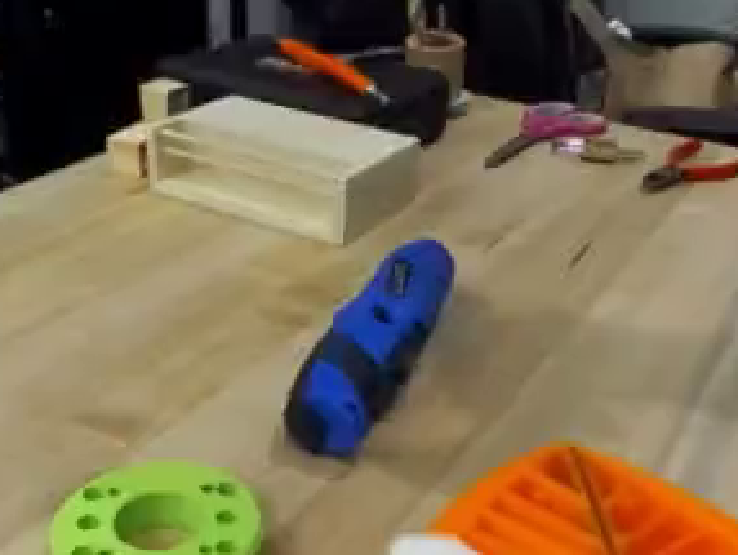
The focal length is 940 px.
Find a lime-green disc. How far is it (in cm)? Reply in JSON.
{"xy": [156, 533], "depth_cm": 41.1}
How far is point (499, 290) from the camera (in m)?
0.634
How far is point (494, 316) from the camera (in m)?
0.602
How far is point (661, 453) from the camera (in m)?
0.485
